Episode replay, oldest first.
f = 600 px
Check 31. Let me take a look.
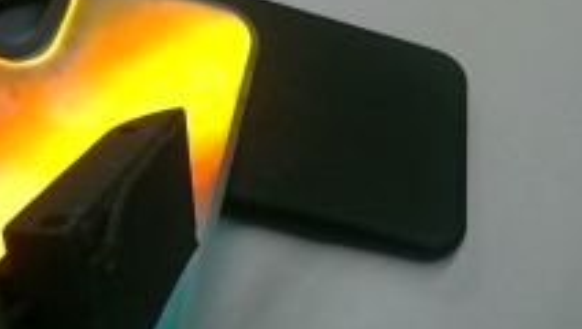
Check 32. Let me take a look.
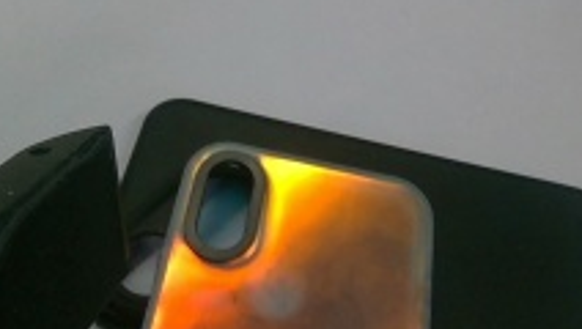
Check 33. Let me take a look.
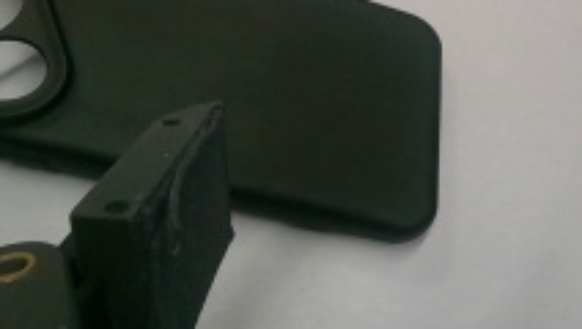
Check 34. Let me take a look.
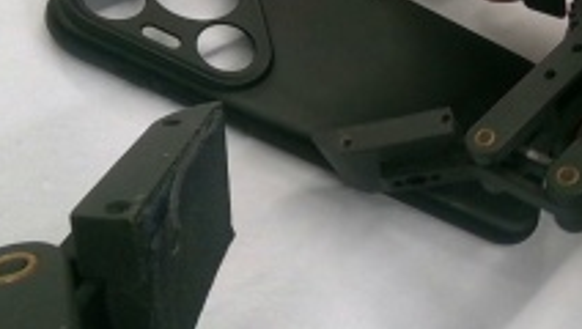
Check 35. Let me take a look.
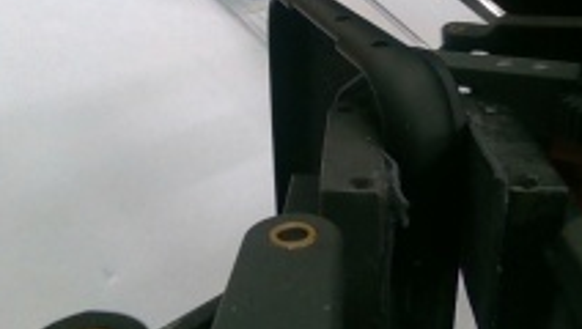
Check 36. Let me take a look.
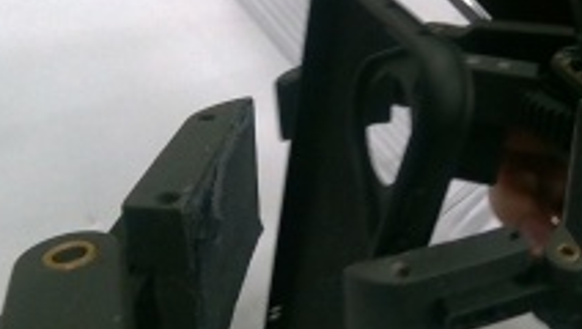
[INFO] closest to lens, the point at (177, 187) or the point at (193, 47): point at (177, 187)
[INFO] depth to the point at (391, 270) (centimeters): 12.2
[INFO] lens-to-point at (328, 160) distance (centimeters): 18.0
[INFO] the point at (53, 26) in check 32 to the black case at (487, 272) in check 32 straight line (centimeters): 17.3
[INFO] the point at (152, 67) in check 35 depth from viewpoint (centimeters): 31.7
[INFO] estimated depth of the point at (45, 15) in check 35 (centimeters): 31.4
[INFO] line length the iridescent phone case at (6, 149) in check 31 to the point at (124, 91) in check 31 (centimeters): 3.0
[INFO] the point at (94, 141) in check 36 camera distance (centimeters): 27.0
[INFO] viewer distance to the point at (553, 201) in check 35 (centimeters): 7.3
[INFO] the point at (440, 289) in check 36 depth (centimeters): 12.0
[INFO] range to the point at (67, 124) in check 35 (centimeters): 27.5
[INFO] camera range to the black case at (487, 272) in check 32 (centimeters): 18.4
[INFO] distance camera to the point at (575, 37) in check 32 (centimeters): 26.2
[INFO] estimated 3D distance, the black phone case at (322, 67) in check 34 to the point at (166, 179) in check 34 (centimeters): 11.6
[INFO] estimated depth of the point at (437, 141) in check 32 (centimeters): 22.0
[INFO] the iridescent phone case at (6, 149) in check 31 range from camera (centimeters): 14.3
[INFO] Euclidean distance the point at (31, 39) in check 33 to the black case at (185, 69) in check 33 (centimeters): 3.7
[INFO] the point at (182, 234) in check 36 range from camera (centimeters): 7.8
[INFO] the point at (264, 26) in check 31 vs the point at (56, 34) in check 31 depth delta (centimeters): 3.4
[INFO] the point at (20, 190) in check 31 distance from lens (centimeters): 14.0
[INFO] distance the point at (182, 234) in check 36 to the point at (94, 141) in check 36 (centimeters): 20.5
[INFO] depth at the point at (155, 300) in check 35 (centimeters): 23.6
